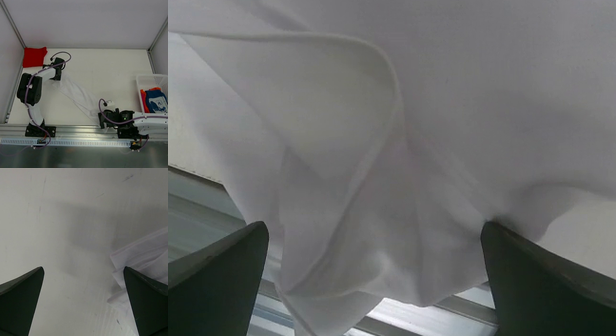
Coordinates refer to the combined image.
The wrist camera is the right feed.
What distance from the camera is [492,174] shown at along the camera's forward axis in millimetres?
147

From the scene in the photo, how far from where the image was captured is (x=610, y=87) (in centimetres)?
13.7

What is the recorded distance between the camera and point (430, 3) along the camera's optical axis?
0.13 metres

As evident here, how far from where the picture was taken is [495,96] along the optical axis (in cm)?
14.1

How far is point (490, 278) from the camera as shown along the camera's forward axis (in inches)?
5.53

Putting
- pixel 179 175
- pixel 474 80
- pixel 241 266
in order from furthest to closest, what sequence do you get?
pixel 179 175 → pixel 474 80 → pixel 241 266

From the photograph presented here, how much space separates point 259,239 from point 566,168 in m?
0.12

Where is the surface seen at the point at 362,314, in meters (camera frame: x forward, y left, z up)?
(0.172, 0.014, -0.070)

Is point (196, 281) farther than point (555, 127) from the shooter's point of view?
No

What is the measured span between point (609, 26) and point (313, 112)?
0.11 meters

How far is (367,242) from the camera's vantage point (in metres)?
0.16

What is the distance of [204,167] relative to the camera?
0.16 m

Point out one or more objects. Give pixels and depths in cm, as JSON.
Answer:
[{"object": "white t-shirt", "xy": [384, 137], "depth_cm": 14.8}]

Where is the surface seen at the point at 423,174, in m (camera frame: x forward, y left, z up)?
(0.151, -0.013, -0.002)

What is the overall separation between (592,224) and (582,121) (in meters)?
0.04

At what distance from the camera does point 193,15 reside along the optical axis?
142 millimetres

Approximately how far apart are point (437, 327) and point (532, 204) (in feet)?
0.25

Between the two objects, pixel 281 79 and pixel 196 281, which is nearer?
pixel 196 281
